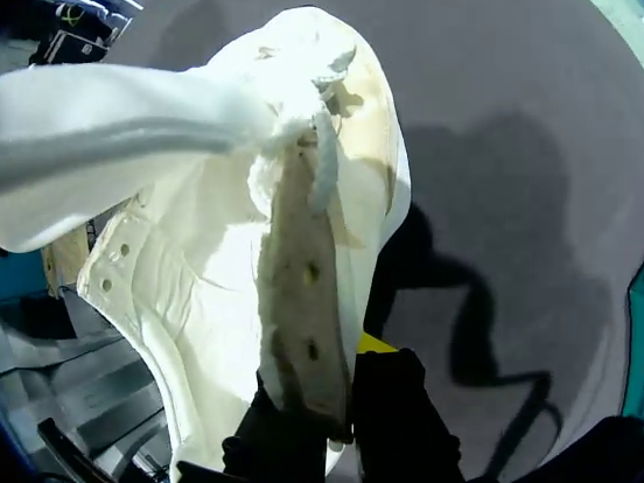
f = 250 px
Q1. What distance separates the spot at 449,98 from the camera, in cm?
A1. 15.2 centimetres.

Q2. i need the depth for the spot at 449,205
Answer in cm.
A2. Approximately 16.2 centimetres.

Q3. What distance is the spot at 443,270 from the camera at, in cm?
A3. 16.7 centimetres, roughly.

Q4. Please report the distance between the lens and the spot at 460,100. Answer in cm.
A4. Roughly 15.0 centimetres from the viewpoint.

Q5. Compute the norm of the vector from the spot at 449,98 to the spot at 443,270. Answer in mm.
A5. Roughly 136 millimetres in a straight line.

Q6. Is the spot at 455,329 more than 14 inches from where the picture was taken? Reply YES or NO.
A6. NO.

